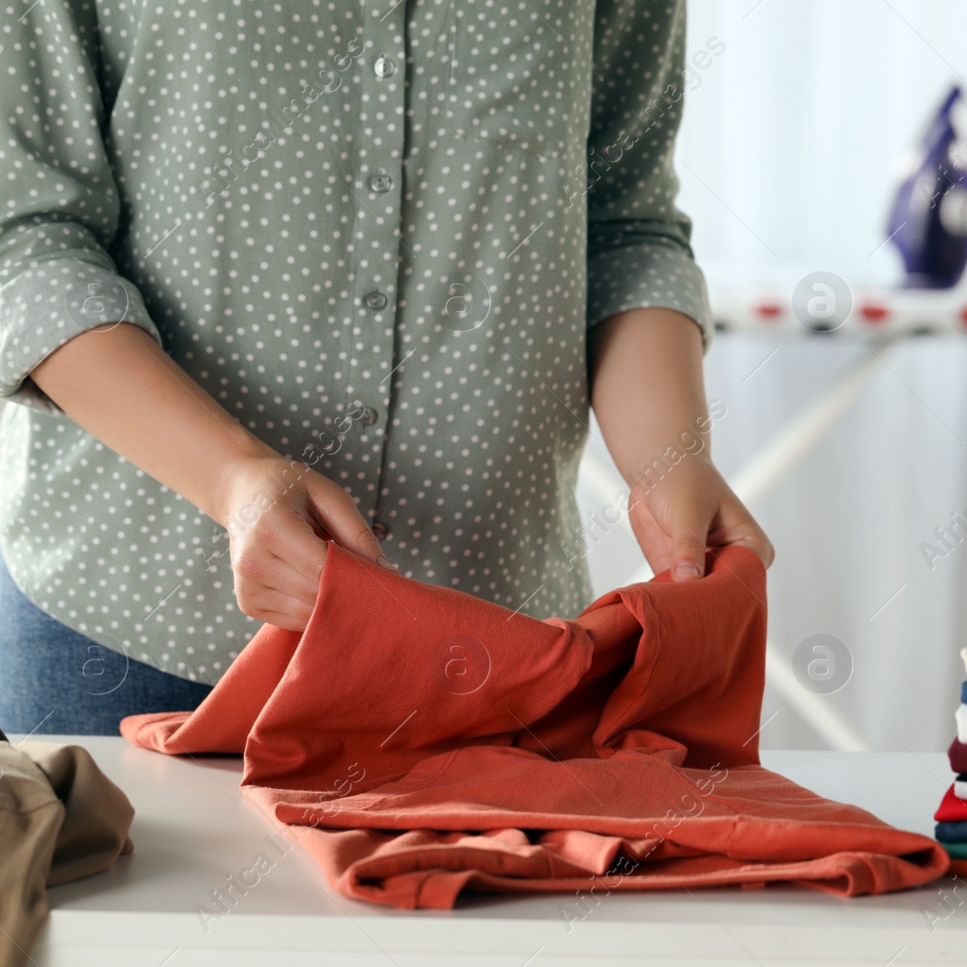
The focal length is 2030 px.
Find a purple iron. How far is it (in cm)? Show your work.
Position in the image: (948, 205)
Edges: (939, 292), (958, 87)
Apparent size = sqrt((958 - 939)**2 + (292 - 87)**2) = 206 px
Real size ~ 27.9 cm
Depth = focal length * real size / apparent size = 2030 * 27.9 / 206 = 274.9 cm
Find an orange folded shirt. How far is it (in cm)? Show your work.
Position in the image: (529, 747)
Edges: (129, 718), (946, 857)
Apparent size = sqrt((946 - 129)**2 + (857 - 718)**2) = 829 px
Real size ~ 46.7 cm
Depth = focal length * real size / apparent size = 2030 * 46.7 / 829 = 114.4 cm
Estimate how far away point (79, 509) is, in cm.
143.9
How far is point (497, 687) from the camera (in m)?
1.146
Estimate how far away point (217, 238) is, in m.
1.402
